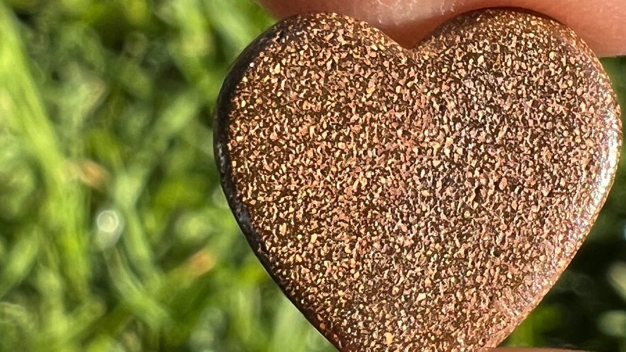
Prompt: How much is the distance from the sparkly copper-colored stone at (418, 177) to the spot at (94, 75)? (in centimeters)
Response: I get 2.8 cm.

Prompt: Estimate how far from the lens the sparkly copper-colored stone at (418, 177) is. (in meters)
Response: Roughly 0.060 m.

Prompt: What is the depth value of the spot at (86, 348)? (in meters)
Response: 0.076 m or so.

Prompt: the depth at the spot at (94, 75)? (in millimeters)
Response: Somewhere near 83 mm.

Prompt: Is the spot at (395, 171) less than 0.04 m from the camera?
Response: no

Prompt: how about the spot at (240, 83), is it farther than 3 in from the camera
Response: no

